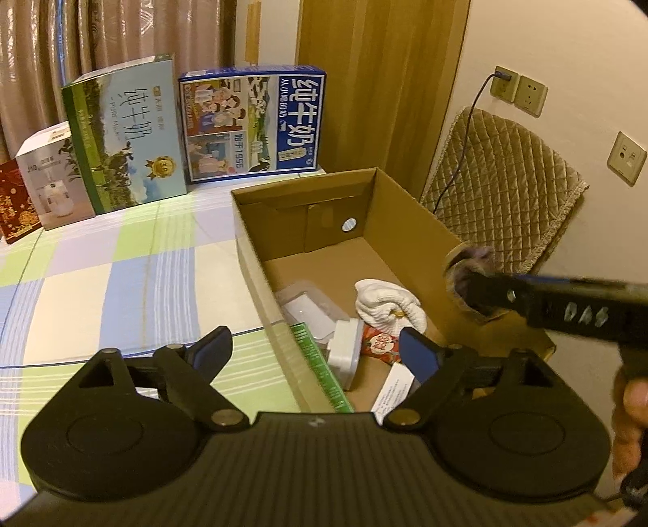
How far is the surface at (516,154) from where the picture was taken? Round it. ~58 cm
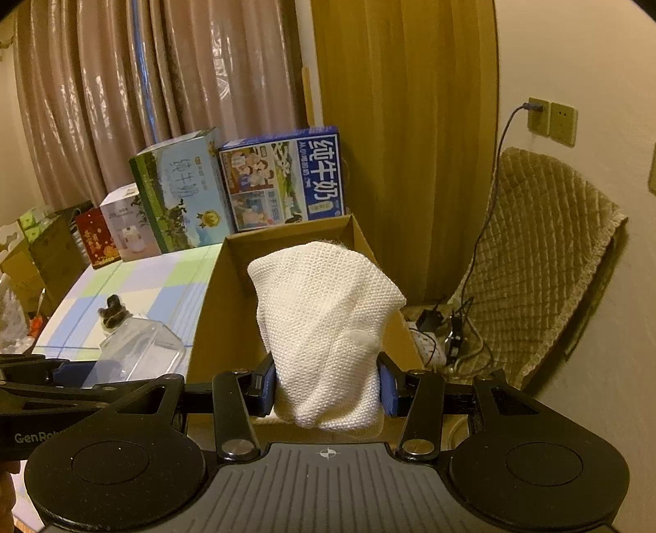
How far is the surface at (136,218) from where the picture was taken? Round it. ~65 cm
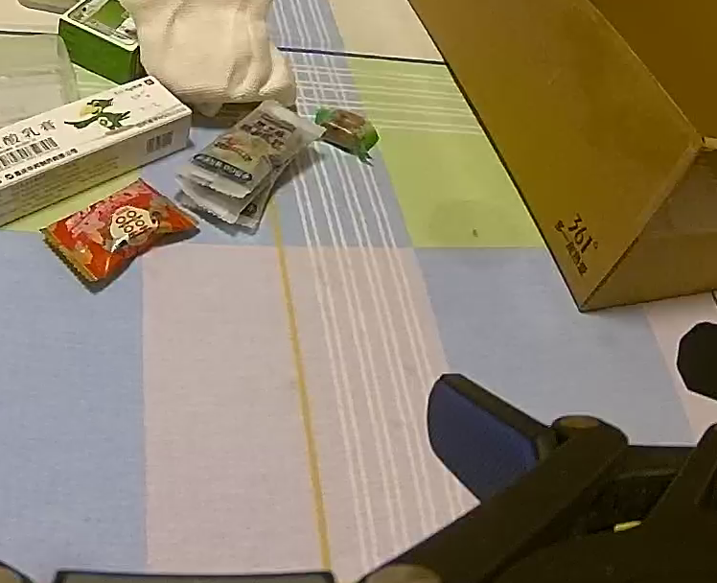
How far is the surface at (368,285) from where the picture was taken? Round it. ~36 cm
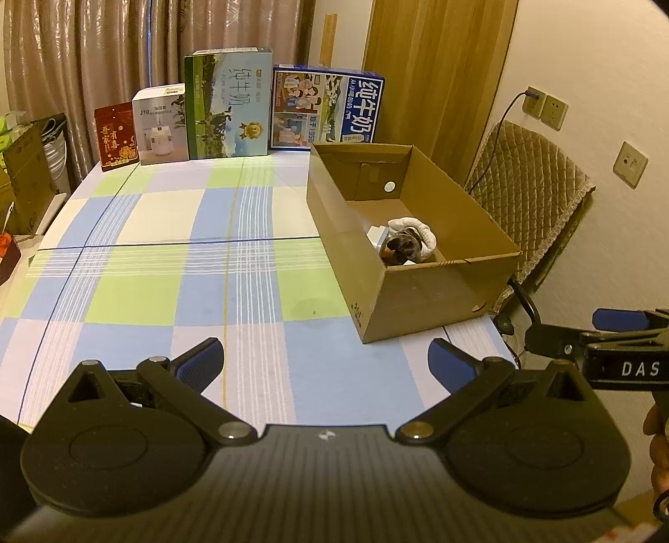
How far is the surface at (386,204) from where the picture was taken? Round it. ~63 cm
